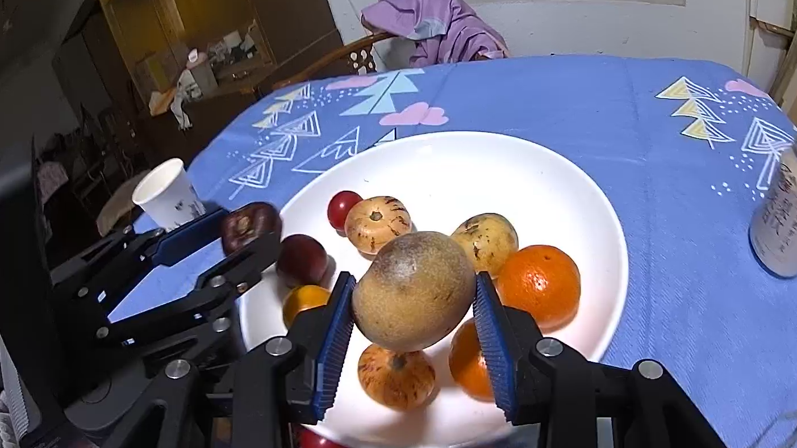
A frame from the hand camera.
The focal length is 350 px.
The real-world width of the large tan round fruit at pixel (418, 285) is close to 3.3 cm.
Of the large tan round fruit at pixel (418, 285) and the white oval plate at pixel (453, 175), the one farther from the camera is the white oval plate.
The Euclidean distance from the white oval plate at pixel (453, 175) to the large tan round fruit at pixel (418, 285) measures 20.1 cm.
